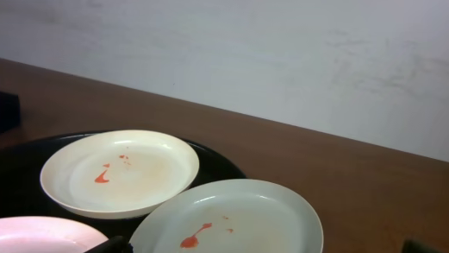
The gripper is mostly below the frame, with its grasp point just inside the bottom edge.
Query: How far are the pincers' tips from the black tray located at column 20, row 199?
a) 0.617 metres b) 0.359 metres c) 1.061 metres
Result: b
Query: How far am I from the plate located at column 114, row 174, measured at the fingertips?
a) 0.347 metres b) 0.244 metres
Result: a
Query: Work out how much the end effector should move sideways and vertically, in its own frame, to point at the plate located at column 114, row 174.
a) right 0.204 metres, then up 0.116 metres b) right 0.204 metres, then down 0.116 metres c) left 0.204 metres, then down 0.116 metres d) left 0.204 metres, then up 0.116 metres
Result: c
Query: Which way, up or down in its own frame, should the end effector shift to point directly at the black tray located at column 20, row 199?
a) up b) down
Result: b
